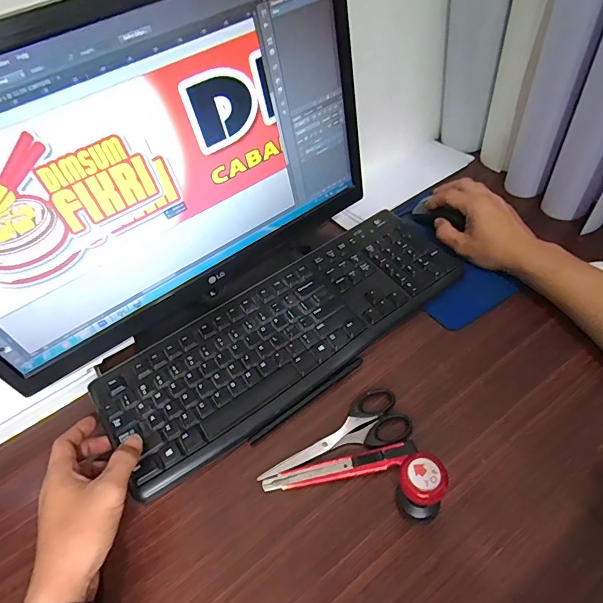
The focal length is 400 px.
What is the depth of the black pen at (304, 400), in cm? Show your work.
Edge pixels: (249, 443), (362, 358)
Actual size across the view: about 15.0 cm
Size in the image = sqrt((362 - 249)^2 + (443 - 358)^2) = 141 px
Depth = focal length * actual size / size in the image = 400 * 15.0 / 141 = 42.6 cm
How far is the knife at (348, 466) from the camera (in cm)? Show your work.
Edge pixels: (262, 488), (417, 451)
Actual size across the view: about 14.7 cm
Size in the image = sqrt((417 - 262)^2 + (488 - 451)^2) = 159 px
Depth = focal length * actual size / size in the image = 400 * 14.7 / 159 = 37.0 cm
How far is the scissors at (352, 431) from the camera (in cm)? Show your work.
Edge pixels: (257, 477), (411, 431)
Actual size across the view: about 15.8 cm
Size in the image = sqrt((411 - 257)^2 + (477 - 431)^2) = 161 px
Depth = focal length * actual size / size in the image = 400 * 15.8 / 161 = 39.3 cm
